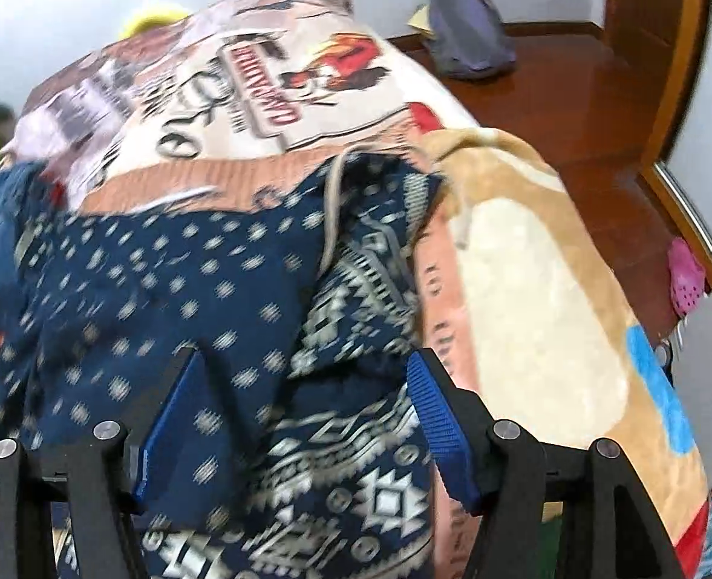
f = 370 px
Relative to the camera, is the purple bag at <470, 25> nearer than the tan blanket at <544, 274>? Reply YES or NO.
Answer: NO.
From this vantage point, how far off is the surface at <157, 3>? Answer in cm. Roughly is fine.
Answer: Roughly 91 centimeters.
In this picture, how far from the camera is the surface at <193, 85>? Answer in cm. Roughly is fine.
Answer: Roughly 45 centimeters.
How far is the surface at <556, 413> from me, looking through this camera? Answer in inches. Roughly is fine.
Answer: Roughly 7 inches.
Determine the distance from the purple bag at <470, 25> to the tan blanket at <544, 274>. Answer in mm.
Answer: Roughly 1221 millimeters.
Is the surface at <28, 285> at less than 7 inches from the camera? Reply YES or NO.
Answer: NO.
